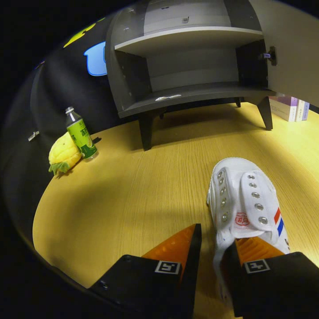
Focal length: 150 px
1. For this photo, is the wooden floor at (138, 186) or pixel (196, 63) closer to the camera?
wooden floor at (138, 186)
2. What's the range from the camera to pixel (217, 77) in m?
0.418
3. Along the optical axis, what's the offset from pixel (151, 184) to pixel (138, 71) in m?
0.103
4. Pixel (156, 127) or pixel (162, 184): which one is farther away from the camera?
pixel (156, 127)
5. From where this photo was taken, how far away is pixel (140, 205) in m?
0.223
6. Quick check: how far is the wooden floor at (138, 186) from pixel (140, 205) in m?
0.046
